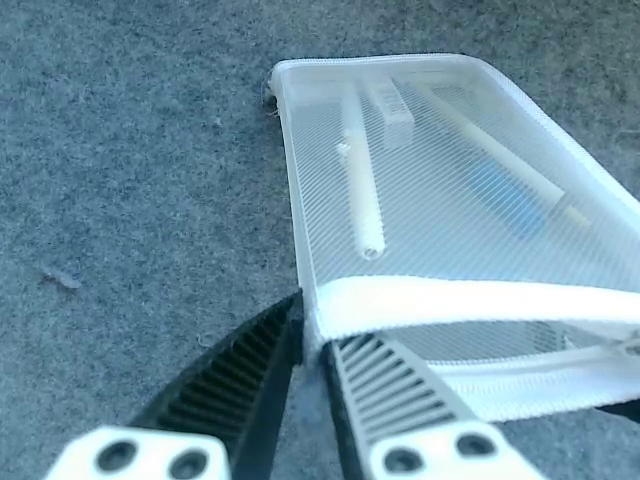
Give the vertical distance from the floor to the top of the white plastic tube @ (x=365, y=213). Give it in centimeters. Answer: 8.6
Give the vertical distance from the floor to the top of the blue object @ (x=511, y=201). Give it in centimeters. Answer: 6.5
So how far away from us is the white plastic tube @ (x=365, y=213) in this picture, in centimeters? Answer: 19.5
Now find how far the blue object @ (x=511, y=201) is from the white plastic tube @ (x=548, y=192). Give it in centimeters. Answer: 1.6
